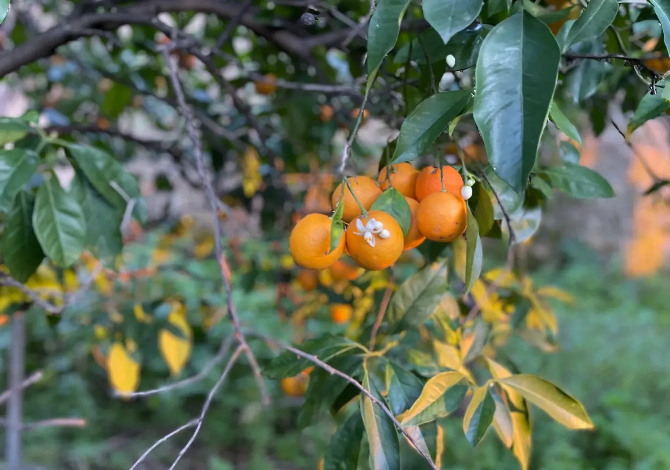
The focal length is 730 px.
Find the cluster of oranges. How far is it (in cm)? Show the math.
Position in the image: (381, 226)
Edges: (290, 250), (471, 188)
Size in the image = sqrt((471 - 290)^2 + (250 - 188)^2) = 191 px
True size: about 18.1 cm
Depth = focal length * true size / size in the image = 730 * 18.1 / 191 = 69.2 cm
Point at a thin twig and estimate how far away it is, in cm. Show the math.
Position in the image: (214, 221)
Edges: (163, 47), (265, 403)
Size in the image = sqrt((265 - 163)^2 + (403 - 47)^2) = 370 px
True size: about 48.1 cm
Depth = focal length * true size / size in the image = 730 * 48.1 / 370 = 94.9 cm
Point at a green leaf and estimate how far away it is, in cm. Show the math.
Position in the image: (515, 93)
Edges: (508, 183), (522, 12)
Size in the image = sqrt((522 - 508)^2 + (183 - 12)^2) = 172 px
True size: about 13.6 cm
Depth = focal length * true size / size in the image = 730 * 13.6 / 172 = 57.7 cm
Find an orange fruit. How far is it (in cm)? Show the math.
Position in the image: (380, 243)
Edges: (346, 231), (402, 251)
Size in the image = sqrt((402 - 346)^2 + (251 - 231)^2) = 59 px
True size: about 5.4 cm
Depth = focal length * true size / size in the image = 730 * 5.4 / 59 = 66.8 cm
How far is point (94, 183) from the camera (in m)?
0.952
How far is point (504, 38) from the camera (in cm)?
58.9
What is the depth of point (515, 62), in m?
0.582
